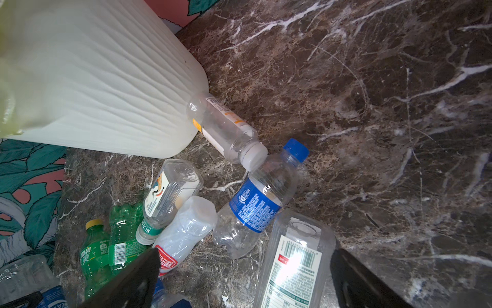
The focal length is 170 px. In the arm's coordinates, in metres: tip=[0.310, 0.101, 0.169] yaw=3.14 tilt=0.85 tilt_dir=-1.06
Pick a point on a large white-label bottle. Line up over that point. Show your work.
Large white-label bottle: pixel (293, 263)
Where the gripper would land: (283, 235)
Gap right in the picture ≈ 0.007 m
Gap up in the picture ≈ -0.023 m
Picture right, in the arm's axes = (cos(yaw), sin(yaw)) = (cos(3.14), sin(3.14)) = (-1.000, 0.002)
Picture up, in the arm's axes = (-sin(yaw), cos(yaw)) = (-0.002, -1.000)
Move = gap right * picture right + gap up * picture up = 0.007 * (-1.000, 0.002) + (-0.023) * (-0.002, -1.000) = (-0.007, 0.023) m
Target = tip + move = (0.310, 0.101) + (-0.007, 0.023) = (0.303, 0.124) m
Length of the move = sqrt((-0.007)^2 + 0.023^2) = 0.024 m
Lined up before moving (within 0.02 m)? 0.024 >= 0.02, so no
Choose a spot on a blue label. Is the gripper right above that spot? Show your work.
Blue label: pixel (259, 203)
Where the gripper would land: (283, 235)
Gap right in the picture ≈ -0.031 m
Gap up in the picture ≈ 0.029 m
Picture right, in the arm's axes = (cos(yaw), sin(yaw)) = (cos(3.14), sin(3.14)) = (-1.000, 0.002)
Picture up, in the arm's axes = (-sin(yaw), cos(yaw)) = (-0.002, -1.000)
Move = gap right * picture right + gap up * picture up = -0.031 * (-1.000, 0.002) + 0.029 * (-0.002, -1.000) = (0.031, -0.029) m
Target = tip + move = (0.310, 0.101) + (0.031, -0.029) = (0.341, 0.072) m
Length of the move = sqrt(0.031^2 + (-0.029)^2) = 0.042 m
Lined up (within 0.02 m)? 0.042 >= 0.02, so no
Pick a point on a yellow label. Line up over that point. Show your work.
Yellow label: pixel (223, 127)
Where the gripper would land: (283, 235)
Gap right in the picture ≈ -0.080 m
Gap up in the picture ≈ 0.125 m
Picture right, in the arm's axes = (cos(yaw), sin(yaw)) = (cos(3.14), sin(3.14)) = (-1.000, 0.002)
Picture up, in the arm's axes = (-sin(yaw), cos(yaw)) = (-0.002, -1.000)
Move = gap right * picture right + gap up * picture up = -0.080 * (-1.000, 0.002) + 0.125 * (-0.002, -1.000) = (0.080, -0.125) m
Target = tip + move = (0.310, 0.101) + (0.080, -0.125) = (0.390, -0.024) m
Length of the move = sqrt(0.080^2 + (-0.125)^2) = 0.148 m
Lined up before moving (within 0.02 m)? 0.148 >= 0.02, so no
